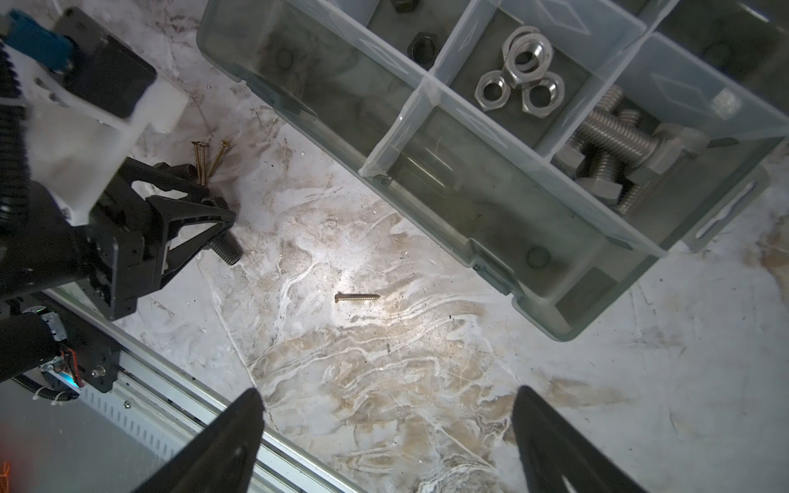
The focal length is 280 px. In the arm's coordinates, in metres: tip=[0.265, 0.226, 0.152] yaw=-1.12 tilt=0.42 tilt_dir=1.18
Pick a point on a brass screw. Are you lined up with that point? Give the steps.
Brass screw: at (341, 296)
Spot straight below the gripper: (433, 284)
Error right in the picture: about -0.080 m
Error up in the picture: about -0.017 m
Picture right, in the arm's axes = (cos(yaw), sin(yaw)) = (cos(-1.12), sin(-1.12)) = (0.436, -0.900)
Picture up, in the arm's axes = (-sin(yaw), cos(yaw)) = (0.900, 0.436)
Move = error right * picture right + error up * picture up = -0.080 * (0.436, -0.900) + (-0.017) * (0.900, 0.436) = (-0.050, 0.065) m
Target = tip + move = (0.265, 0.226) + (-0.050, 0.065) = (0.215, 0.291) m
Distance to move = sqrt((-0.050)^2 + 0.065^2) = 0.082 m
Lined up (within 0.02 m)? 0.082 >= 0.02, so no
